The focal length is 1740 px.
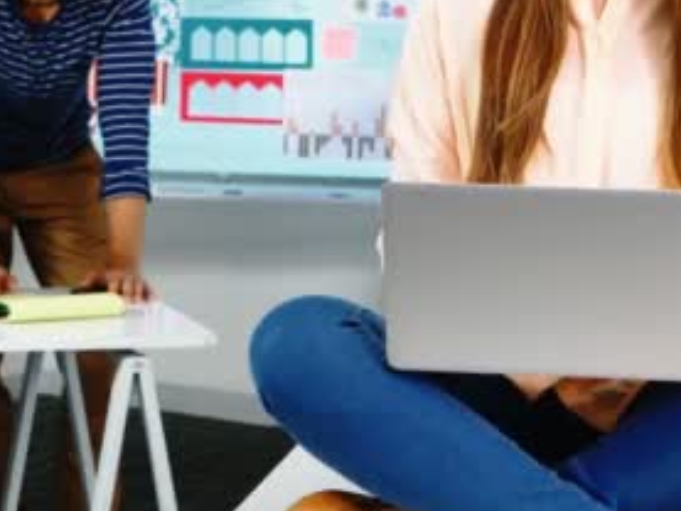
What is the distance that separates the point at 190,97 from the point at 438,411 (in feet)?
8.48

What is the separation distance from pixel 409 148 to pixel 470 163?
73mm

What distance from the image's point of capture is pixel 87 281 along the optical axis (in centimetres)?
274

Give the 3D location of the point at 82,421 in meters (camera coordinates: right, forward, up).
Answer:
(-0.38, 2.57, -0.25)

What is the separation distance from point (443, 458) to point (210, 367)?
10.5 feet

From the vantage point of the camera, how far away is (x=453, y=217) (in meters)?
1.37

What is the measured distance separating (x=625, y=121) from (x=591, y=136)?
0.04 metres

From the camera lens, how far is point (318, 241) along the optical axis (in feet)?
14.6

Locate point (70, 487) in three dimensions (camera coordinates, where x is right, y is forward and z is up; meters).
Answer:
(-0.45, 2.89, -0.39)

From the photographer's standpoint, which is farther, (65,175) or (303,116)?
(303,116)

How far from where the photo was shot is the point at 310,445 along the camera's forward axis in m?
1.55

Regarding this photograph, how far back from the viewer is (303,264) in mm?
4486

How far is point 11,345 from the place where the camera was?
204 cm

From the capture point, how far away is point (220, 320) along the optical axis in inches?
180

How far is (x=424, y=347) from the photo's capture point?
4.62 feet

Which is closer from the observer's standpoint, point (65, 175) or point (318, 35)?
point (65, 175)

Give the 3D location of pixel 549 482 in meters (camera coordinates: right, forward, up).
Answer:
(0.17, 1.43, -0.18)

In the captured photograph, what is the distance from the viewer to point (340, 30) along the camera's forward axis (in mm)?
3879

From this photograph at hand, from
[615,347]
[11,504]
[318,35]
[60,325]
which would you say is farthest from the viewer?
[318,35]

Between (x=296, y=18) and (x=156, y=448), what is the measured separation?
1.83 metres

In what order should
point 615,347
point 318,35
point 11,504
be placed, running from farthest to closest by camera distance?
1. point 318,35
2. point 11,504
3. point 615,347

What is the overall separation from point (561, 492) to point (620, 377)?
0.35 ft

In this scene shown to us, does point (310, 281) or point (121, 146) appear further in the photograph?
point (310, 281)
